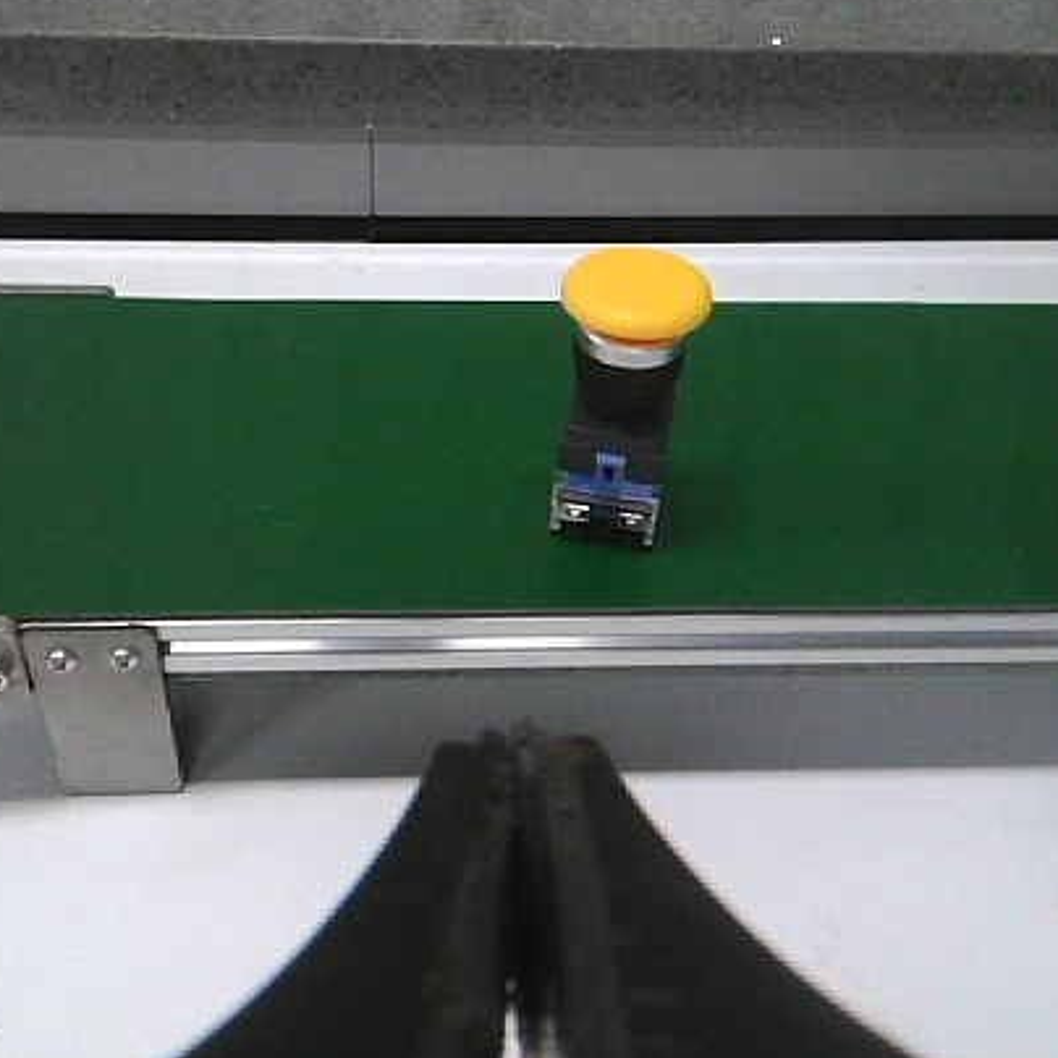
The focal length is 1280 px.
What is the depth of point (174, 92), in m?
0.551
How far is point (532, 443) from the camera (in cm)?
39.2
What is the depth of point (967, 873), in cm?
36.8
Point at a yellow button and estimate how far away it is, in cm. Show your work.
Pixel: (624, 294)
Opposite edges: (564, 295), (711, 295)
Size in pixels = 711 - 564 = 147 px
True size ≈ 3.7 cm
Depth = focal length * true size / size in pixels = 1280 * 3.7 / 147 = 32.2 cm
